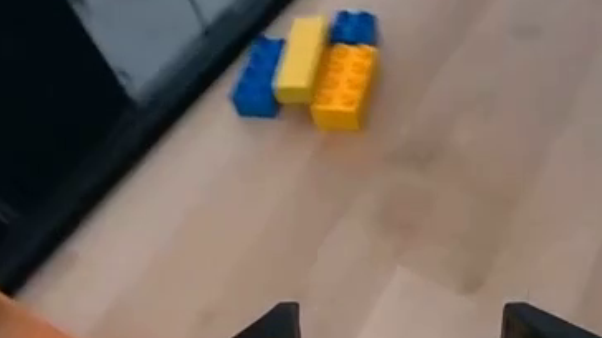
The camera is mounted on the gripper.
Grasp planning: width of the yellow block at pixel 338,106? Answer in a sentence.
For the yellow block at pixel 338,106, the width is 34 millimeters.

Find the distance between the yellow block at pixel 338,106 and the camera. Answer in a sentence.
The picture puts the yellow block at pixel 338,106 at a depth of 356 millimeters.

